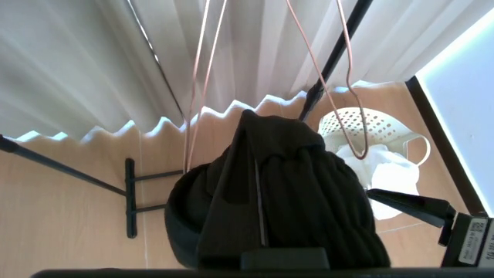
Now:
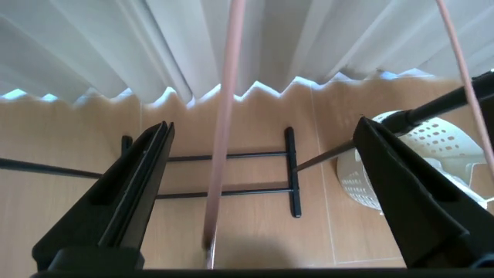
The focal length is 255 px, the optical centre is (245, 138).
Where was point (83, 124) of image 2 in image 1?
[90, 156]
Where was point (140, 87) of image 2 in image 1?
[140, 117]
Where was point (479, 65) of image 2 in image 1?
[405, 71]
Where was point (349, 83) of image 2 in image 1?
hidden
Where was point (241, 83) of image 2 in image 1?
[222, 101]
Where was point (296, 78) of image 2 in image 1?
[267, 96]
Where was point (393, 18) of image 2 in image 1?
[326, 43]
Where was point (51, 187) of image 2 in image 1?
[64, 213]
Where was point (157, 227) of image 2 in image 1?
[162, 236]
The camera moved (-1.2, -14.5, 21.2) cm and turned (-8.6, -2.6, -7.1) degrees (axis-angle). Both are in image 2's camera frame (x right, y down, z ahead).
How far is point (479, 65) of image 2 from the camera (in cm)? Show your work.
In image 1: (405, 71)
Lens distortion: small
With the camera's turn undone = (405, 71) rotated by (8.6, 2.6, 7.1) degrees = (440, 49)
Shift in x = 440 - 479 = -39 px
Pixels from centre = 440 - 245 = 195 px
Depth = (focal length * move right - pixels from centre * move ahead) / shift = (255 * (-1.2) - 195 * 21.2) / (-39) = (-306 - 4134) / (-39) = -4440 / (-39) = 113.8 cm
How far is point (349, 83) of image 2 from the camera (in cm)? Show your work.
In image 1: hidden, so can't triangulate
Depth by eye ≈ 125.5 cm
